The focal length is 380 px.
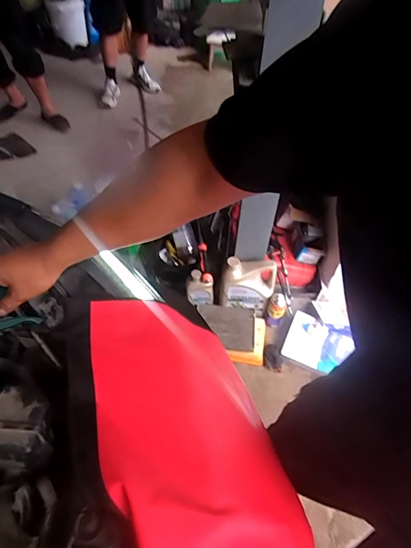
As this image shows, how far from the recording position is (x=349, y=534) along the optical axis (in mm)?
1110

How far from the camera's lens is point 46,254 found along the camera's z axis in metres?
0.47

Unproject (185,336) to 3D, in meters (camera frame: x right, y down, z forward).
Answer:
(-0.037, 0.115, 0.703)

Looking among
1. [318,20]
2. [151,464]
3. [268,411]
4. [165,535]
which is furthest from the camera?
[268,411]

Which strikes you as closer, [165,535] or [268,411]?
[165,535]

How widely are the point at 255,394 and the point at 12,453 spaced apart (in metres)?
0.99

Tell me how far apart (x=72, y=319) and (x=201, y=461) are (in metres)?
0.30

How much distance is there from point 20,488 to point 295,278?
4.218 feet

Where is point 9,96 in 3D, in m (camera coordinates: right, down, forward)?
(-1.237, -1.120, 2.388)

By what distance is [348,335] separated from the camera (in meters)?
1.46

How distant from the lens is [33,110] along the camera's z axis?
241.6 cm

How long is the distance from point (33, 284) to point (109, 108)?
7.692 feet

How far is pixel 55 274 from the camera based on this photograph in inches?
19.85

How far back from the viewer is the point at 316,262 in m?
1.59

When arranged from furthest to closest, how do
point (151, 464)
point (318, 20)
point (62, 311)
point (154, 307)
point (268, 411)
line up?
point (268, 411), point (318, 20), point (154, 307), point (62, 311), point (151, 464)

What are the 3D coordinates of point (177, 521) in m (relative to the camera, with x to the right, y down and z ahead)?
(-0.034, 0.295, 0.450)

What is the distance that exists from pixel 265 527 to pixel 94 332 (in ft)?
1.21

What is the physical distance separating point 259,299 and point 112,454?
1.07 meters

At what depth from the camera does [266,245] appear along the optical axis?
142.4cm

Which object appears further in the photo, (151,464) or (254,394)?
(254,394)

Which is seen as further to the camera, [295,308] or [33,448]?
[295,308]

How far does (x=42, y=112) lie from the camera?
238.2 centimetres

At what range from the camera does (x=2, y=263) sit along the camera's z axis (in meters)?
0.50
